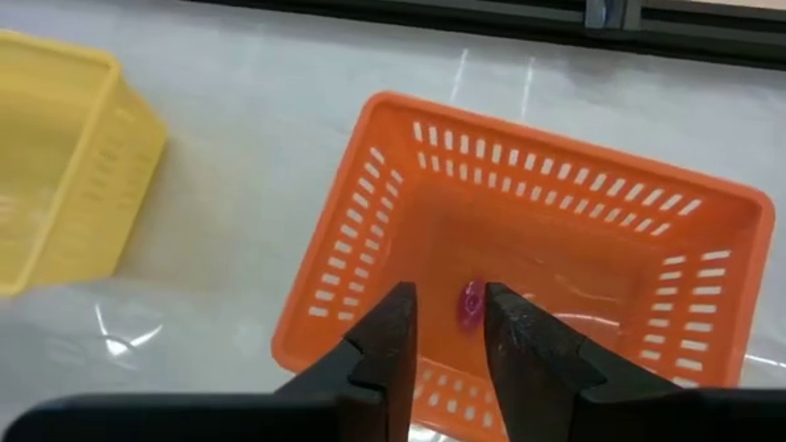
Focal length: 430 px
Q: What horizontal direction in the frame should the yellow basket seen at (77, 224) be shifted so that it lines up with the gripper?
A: right
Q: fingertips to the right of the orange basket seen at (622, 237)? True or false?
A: false
